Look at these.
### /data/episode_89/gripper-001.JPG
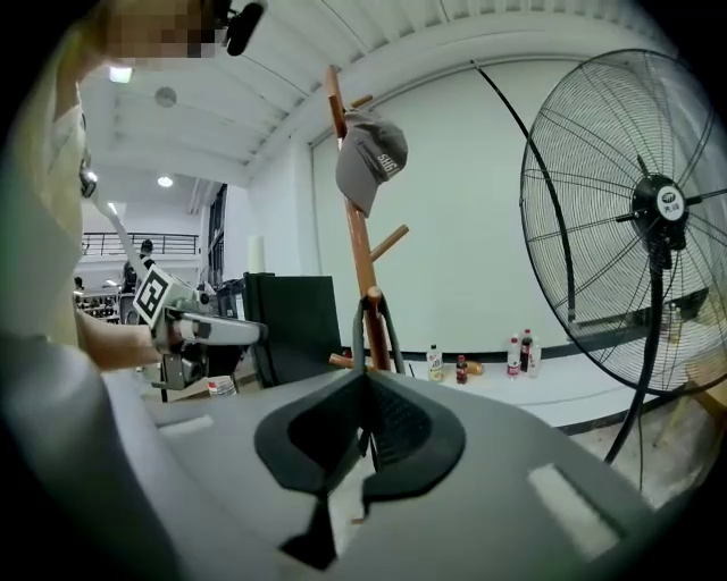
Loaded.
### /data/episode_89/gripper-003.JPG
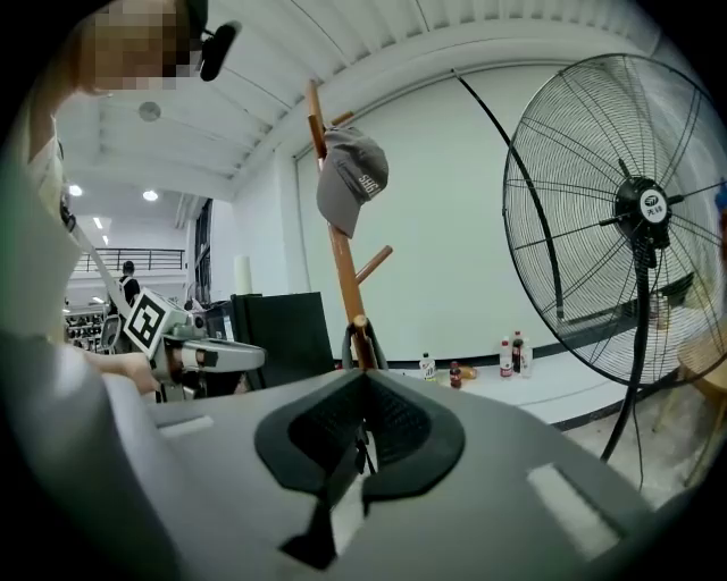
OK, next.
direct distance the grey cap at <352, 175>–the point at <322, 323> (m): 0.64
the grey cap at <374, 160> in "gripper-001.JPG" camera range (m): 0.28
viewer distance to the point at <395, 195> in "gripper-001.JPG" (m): 1.11
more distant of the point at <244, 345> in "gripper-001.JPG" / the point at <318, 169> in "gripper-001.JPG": point at <318, 169> in "gripper-001.JPG"
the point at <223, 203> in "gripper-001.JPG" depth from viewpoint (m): 3.47
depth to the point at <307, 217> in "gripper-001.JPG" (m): 1.48
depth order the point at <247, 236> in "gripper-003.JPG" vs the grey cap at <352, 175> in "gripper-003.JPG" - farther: point at <247, 236> in "gripper-003.JPG"
